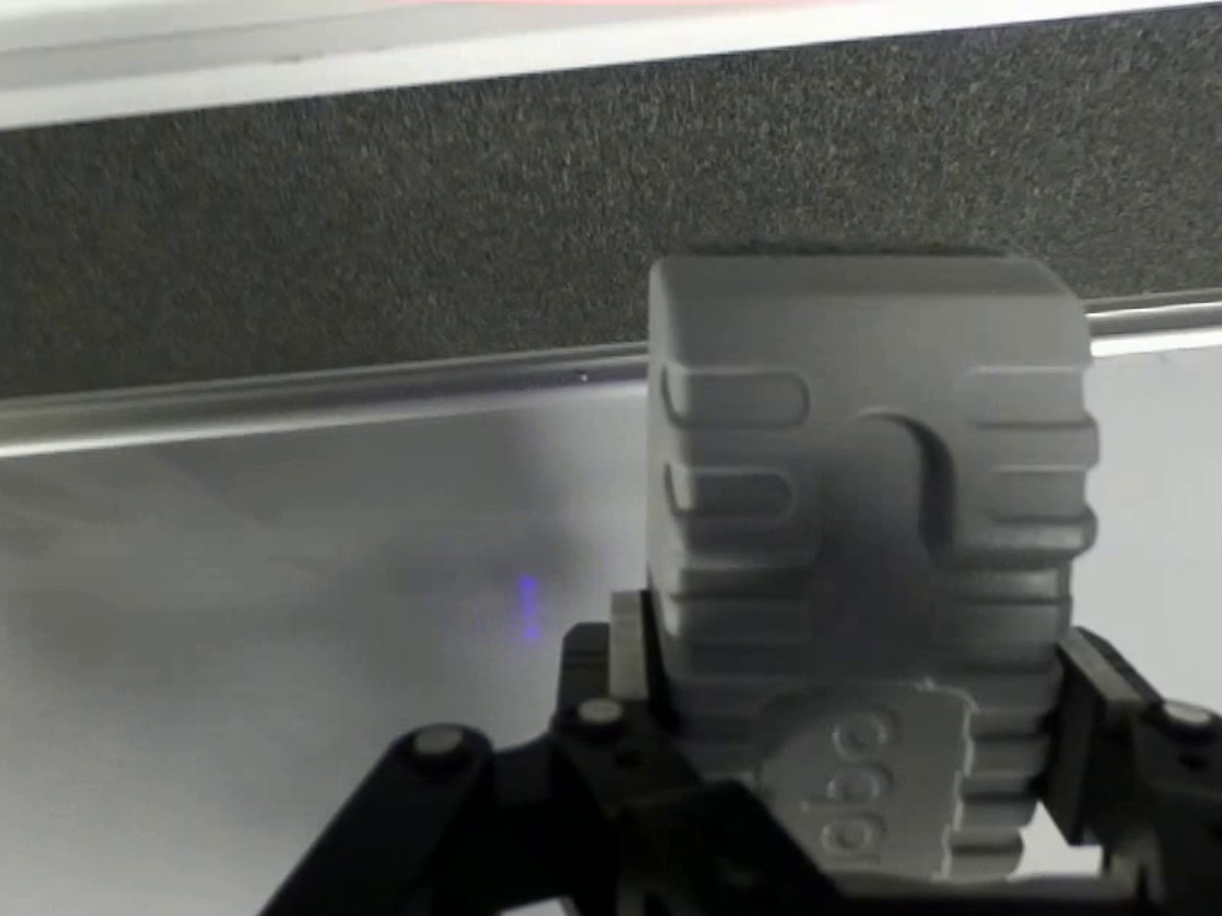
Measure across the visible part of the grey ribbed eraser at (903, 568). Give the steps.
Physical size ≈ 5.7 cm
Opposite edges: (650, 568), (1069, 568)
Size in pixels = 1069 − 650 = 419 px
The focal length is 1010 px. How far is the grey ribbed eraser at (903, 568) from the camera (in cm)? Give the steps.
Distance = focal length × physical size ÷ size in pixels = 1010 × 5.7 ÷ 419 = 13.7 cm
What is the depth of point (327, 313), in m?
1.48
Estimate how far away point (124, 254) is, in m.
1.48
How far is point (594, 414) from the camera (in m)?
0.41
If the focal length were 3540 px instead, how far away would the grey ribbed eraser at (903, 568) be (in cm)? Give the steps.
Distance = focal length × physical size ÷ size in pixels = 3540 × 5.7 ÷ 419 = 48.2 cm
